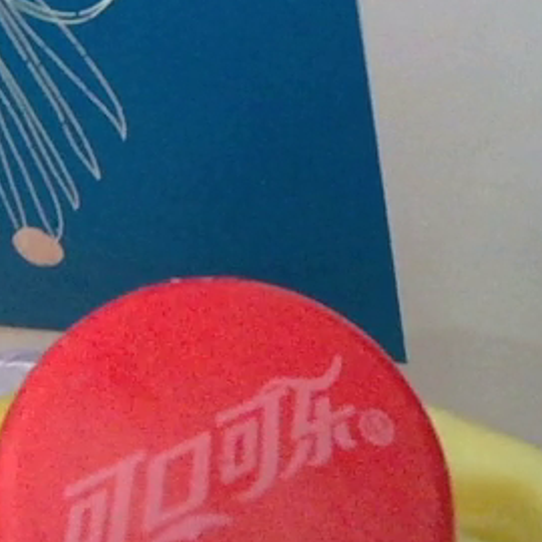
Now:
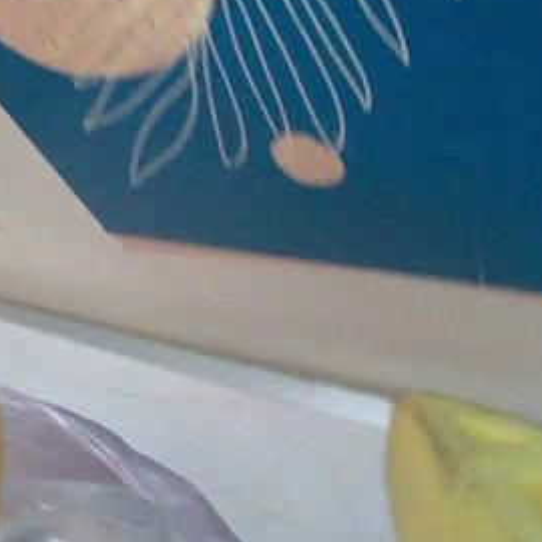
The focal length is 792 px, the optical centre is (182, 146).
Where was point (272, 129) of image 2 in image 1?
[14, 224]
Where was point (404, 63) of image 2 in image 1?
[98, 181]
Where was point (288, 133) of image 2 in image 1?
[25, 227]
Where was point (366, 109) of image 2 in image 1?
[76, 210]
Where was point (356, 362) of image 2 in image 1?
hidden
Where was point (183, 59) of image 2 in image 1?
out of view
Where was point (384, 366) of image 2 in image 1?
hidden
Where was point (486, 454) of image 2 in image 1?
on the gripper
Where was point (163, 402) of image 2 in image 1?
out of view
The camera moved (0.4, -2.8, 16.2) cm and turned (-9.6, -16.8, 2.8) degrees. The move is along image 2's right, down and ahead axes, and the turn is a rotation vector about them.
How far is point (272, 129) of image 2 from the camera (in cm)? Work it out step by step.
In image 1: (14, 224)
Lens distortion: small
Without the rotation = (14, 224) rotated by (9.6, 16.8, -2.8) degrees = (250, 92)
Parallax in y = 92 - 129 = -37 px
Pixels from centre = 92 - 146 = -54 px
Depth = (focal length × move down - pixels from centre × move ahead) / parallax = (792 × (-2.8) - (-54) × 16.2) / (-37) = (-2217.6 - (-874.8)) / (-37) = -1342.8 / (-37) = 36.3 cm
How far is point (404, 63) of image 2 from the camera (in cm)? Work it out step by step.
In image 1: (98, 181)
Lens distortion: small
Without the rotation = (98, 181) rotated by (9.6, 16.8, -2.8) degrees = (332, 45)
Parallax in x = 332 - 404 = -72 px
Pixels from centre = 332 - 182 = 150 px
Depth = (focal length × move right - pixels from centre × move ahead) / parallax = (792 × 0.4 - 150 × 16.2) / (-72) = (316.8 - 2430) / (-72) = -2113.2 / (-72) = 29.3 cm
